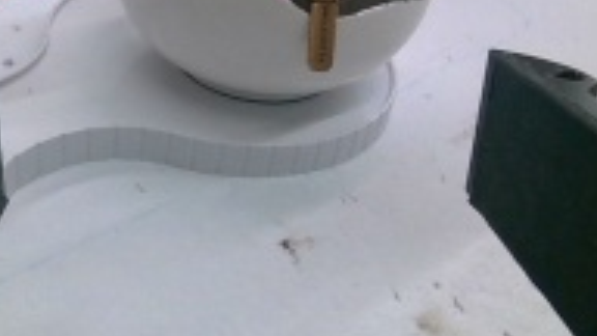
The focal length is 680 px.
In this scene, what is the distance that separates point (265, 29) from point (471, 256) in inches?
4.34

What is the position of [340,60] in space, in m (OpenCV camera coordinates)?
(0.015, -0.040, 0.252)

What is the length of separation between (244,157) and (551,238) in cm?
17.4

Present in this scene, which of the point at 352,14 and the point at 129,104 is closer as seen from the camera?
the point at 352,14

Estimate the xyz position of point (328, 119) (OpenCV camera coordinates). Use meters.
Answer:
(0.011, -0.020, 0.287)

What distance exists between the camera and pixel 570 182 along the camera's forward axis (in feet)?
0.299

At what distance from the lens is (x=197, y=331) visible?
0.205 meters

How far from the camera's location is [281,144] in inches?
10.42

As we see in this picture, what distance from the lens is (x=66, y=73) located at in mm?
270

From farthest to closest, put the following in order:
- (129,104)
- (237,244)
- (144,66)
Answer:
(144,66)
(129,104)
(237,244)

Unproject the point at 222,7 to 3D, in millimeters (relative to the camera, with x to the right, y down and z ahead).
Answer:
(-27, -56, 230)

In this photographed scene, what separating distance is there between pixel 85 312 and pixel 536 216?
14.2 cm

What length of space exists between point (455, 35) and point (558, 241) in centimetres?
33.3

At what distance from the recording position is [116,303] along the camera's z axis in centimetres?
20.4

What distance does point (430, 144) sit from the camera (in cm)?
31.3

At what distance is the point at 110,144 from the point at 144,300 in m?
0.070

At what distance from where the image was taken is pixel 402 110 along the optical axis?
0.332 metres

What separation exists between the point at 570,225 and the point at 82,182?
0.186 meters

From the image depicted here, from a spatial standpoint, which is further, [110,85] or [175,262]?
[110,85]

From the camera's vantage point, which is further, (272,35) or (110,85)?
(110,85)

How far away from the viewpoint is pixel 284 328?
8.46 inches

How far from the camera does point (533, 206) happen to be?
9.9cm

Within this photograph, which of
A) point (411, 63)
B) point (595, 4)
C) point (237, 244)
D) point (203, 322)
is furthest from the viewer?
point (595, 4)
